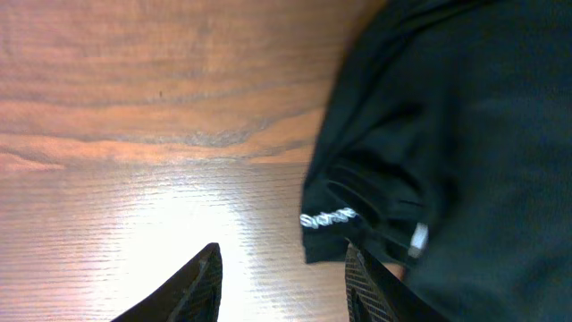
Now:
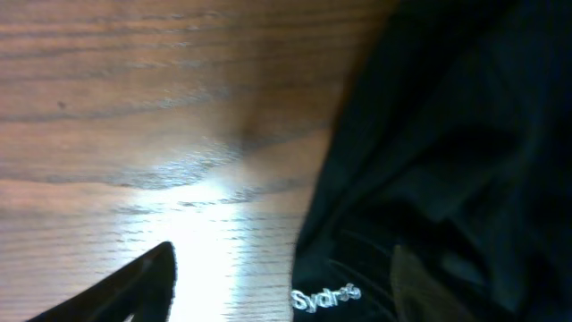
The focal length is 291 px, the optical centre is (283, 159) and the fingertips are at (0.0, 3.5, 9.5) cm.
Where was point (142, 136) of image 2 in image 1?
[208, 113]
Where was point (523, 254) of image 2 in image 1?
[442, 183]
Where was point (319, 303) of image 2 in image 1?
[320, 222]
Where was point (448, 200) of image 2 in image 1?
[394, 149]
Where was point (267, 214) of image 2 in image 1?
[284, 164]
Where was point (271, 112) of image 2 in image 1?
[287, 98]
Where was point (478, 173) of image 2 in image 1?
[409, 130]
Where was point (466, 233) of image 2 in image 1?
[406, 169]
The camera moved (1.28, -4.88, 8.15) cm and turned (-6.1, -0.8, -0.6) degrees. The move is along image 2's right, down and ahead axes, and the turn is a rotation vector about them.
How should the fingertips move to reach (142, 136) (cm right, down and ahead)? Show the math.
Match in image 1: (208, 113)
Lens distortion: small
Without the rotation = (208, 113) rotated by (6.1, 0.8, 0.6) degrees = (211, 80)
Disparity in x = 211 - 142 = 69 px
Pixels from centre = 211 - 283 = -72 px
Depth = (focal length * move right - pixels from centre * move ahead) / disparity = (291 * 1.28 - (-72) * 8.15) / 69 = (372.48 - (-586.8)) / 69 = 959.28 / 69 = 13.9 cm
Right of the camera = (x - centre x) * depth / focal length = (142 - 283) * 13.9 / 291 = -6.7 cm
Down from the camera = (y - centre y) * depth / focal length = (136 - 159) * 13.9 / 291 = -1.1 cm
Offset = (right, down, depth) - fingertips = (-6.7, -1.1, 13.9) - (0.0, 3.5, 9.5) = (-6.7, -4.6, 4.4) cm
Between the fingers? no
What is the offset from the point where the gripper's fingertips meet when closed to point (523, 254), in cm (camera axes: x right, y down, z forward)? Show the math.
Match in image 1: (442, 183)
Lens distortion: small
Without the rotation = (442, 183) rotated by (6.1, 0.8, 0.6) degrees = (447, 154)
Disparity in y = 154 - 254 = -100 px
Pixels from centre = 154 - 159 = -5 px
Depth = (focal length * move down - pixels from centre * move ahead) / disparity = (291 * (-4.88) - (-5) * 8.15) / (-100) = (-1420.08 - (-40.75)) / (-100) = -1379.33 / (-100) = 13.8 cm
Right of the camera ≈ 11.5 cm
Down from the camera ≈ 4.6 cm
Offset = (right, down, depth) - fingertips = (11.5, 4.6, 13.8) - (0.0, 3.5, 9.5) = (11.5, 1.1, 4.3) cm
Between the fingers? no
